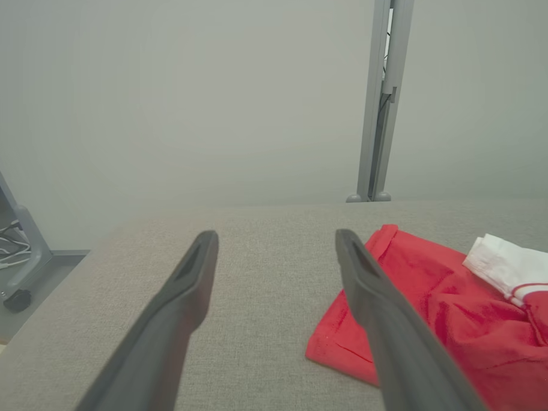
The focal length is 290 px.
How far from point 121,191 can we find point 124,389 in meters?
0.88

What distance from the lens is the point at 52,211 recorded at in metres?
0.89

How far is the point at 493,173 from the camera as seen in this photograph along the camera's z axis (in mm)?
729

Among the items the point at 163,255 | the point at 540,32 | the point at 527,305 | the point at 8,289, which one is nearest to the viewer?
the point at 527,305

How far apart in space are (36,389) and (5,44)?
786mm

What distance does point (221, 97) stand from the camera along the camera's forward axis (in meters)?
0.69

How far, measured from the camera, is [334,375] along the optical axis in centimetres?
22.8

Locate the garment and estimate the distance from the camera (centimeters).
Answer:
(499,324), 21.6 centimeters

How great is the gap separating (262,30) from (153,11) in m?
0.23

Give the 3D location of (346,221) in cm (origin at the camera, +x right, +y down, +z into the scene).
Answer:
(10.8, 2.3, 43.3)

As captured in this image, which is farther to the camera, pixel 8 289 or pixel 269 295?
pixel 8 289

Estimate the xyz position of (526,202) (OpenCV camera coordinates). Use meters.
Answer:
(0.413, -0.005, 0.458)

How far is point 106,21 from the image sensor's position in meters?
0.63

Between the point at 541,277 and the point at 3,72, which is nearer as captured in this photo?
the point at 541,277

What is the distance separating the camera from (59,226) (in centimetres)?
92.3

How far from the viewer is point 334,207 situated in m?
0.48

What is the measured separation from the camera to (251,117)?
707 millimetres

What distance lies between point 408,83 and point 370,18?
161mm
